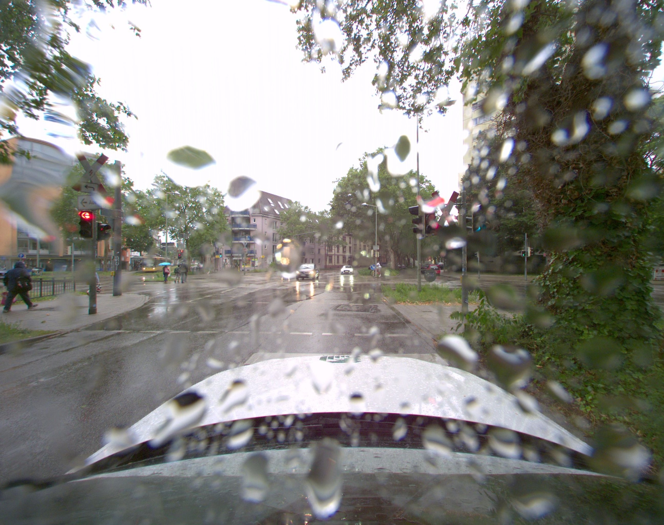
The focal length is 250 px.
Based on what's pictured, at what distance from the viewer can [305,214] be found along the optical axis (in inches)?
2256

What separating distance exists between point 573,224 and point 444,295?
24.0 metres

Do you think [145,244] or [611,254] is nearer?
[611,254]

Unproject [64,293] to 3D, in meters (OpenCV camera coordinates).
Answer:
(-13.82, 1.62, 12.65)

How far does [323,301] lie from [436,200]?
17.3 ft

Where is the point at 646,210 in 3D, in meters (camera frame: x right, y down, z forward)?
(27.61, -4.44, 22.11)

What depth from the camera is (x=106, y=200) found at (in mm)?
7890

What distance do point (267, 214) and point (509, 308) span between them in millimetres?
54545

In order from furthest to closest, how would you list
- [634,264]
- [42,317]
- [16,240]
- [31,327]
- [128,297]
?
[16,240], [634,264], [128,297], [42,317], [31,327]

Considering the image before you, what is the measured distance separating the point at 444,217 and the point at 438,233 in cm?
49

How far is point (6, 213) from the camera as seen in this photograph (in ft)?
140

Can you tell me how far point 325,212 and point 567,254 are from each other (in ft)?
155

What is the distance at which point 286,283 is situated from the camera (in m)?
30.1

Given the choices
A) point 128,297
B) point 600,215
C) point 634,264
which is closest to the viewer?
point 128,297

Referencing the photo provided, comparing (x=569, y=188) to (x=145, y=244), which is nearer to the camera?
(x=569, y=188)

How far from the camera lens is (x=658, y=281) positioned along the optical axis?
20265 mm

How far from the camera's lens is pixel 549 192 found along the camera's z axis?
27684 millimetres

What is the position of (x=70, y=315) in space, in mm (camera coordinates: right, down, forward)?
(-8042, 1615, 7500)

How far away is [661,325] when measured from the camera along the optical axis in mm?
6213

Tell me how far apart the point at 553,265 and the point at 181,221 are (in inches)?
2347

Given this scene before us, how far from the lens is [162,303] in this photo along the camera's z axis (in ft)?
68.2

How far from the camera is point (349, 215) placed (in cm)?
3408

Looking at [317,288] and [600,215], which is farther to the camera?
[600,215]
